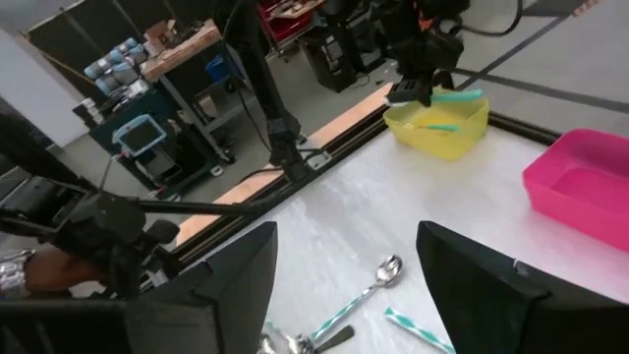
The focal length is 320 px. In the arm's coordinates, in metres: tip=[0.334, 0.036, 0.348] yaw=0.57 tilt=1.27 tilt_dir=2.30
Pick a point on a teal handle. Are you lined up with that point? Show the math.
Teal handle: at (394, 316)
Where the gripper would land if lowered vertically: below the picture
Gap right in the picture ≈ -0.069 m
Gap up in the picture ≈ 0.139 m
Picture right, in the arm's axes = (cos(yaw), sin(yaw)) = (cos(0.57), sin(0.57)) = (0.842, 0.540)
Picture up, in the arm's axes = (-sin(yaw), cos(yaw)) = (-0.540, 0.842)
Move = gap right × picture right + gap up × picture up = -0.069 × (0.842, 0.540) + 0.139 × (-0.540, 0.842) = (-0.133, 0.080) m
Goal = tip + move = (0.334, 0.036) + (-0.133, 0.080) = (0.201, 0.116) m
Distance to move = √((-0.133)² + 0.080²) = 0.155 m
Lined up (within 0.02 m)? 0.155 ≥ 0.02, so no
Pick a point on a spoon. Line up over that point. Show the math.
Spoon: at (389, 269)
Where the gripper would land if lowered vertically: below the picture
Gap right in the picture ≈ -0.061 m
Gap up in the picture ≈ 0.208 m
Picture right, in the arm's axes = (cos(yaw), sin(yaw)) = (cos(0.57), sin(0.57)) = (0.842, 0.540)
Picture up, in the arm's axes = (-sin(yaw), cos(yaw)) = (-0.540, 0.842)
Move = gap right × picture right + gap up × picture up = -0.061 × (0.842, 0.540) + 0.208 × (-0.540, 0.842) = (-0.164, 0.142) m
Goal = tip + move = (0.334, 0.036) + (-0.164, 0.142) = (0.170, 0.178) m
Distance to move = √((-0.164)² + 0.142²) = 0.217 m
Lined up before moving (within 0.02 m)? 0.217 ≥ 0.02, so no
